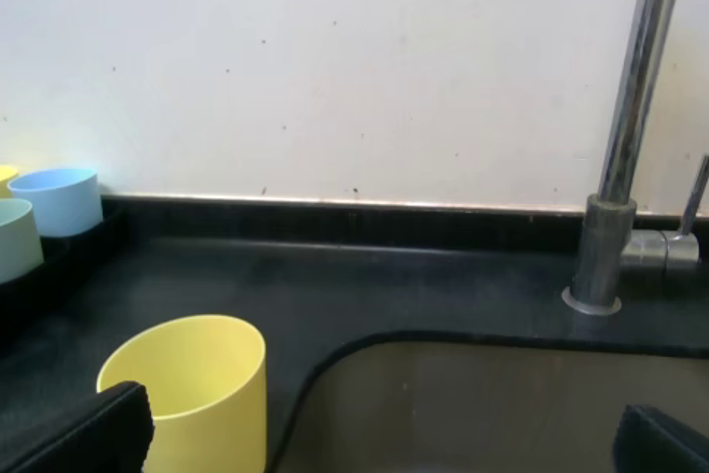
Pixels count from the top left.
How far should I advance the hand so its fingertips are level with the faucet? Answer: Something like 10.3 inches.
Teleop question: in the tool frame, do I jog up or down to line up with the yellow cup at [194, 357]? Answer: Shift down.
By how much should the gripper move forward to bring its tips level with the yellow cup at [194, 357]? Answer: 5.2 inches ahead.
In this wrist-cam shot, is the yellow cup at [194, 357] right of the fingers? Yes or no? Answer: no
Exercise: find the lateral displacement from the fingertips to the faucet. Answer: About 7.0 inches to the right, I think.
